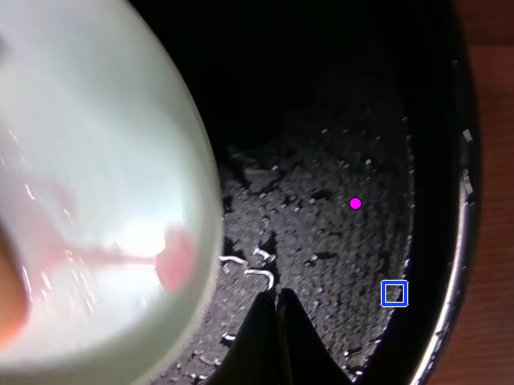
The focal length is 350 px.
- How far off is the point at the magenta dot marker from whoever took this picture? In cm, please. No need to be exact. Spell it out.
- Fourteen centimetres
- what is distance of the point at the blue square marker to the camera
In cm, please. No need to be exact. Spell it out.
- Fifteen centimetres
